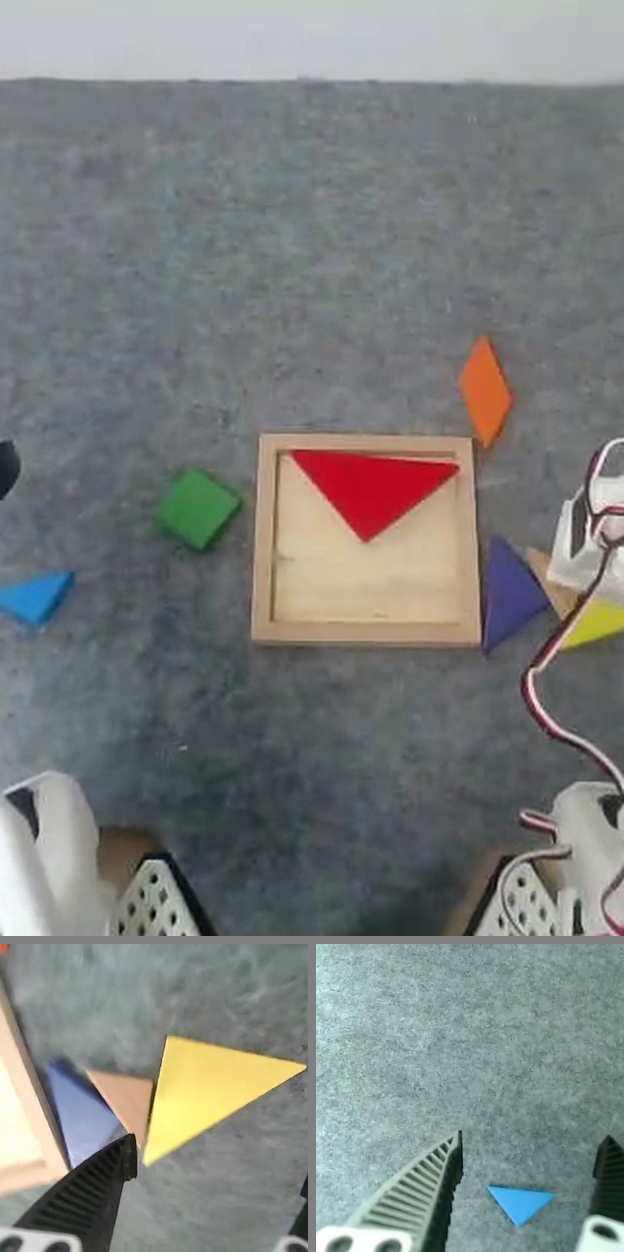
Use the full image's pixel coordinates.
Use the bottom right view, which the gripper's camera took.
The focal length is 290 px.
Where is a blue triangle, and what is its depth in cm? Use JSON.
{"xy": [521, 1203], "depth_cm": 17.7}
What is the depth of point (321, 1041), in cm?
18.6
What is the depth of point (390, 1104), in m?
0.19
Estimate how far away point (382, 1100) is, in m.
0.19
